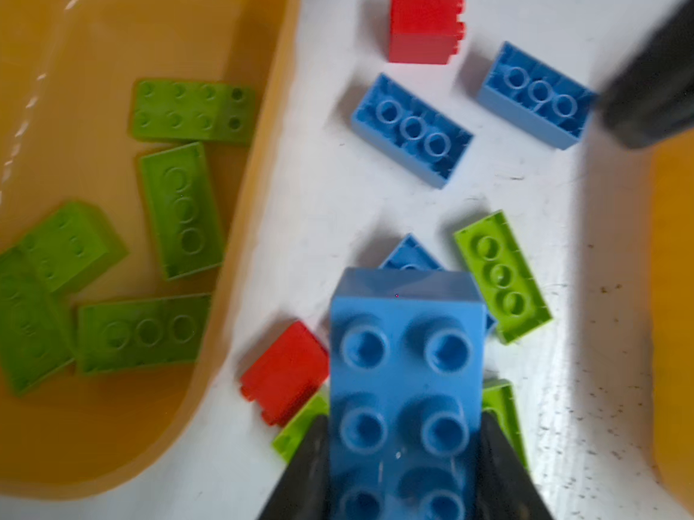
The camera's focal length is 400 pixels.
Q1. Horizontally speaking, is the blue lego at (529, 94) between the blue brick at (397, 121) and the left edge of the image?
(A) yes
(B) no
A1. B

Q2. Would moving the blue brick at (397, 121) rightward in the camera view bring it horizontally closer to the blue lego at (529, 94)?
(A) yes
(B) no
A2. A

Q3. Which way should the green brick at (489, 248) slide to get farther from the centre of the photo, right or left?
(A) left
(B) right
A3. B

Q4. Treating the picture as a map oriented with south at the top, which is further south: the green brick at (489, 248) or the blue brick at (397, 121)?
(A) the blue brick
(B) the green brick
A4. A

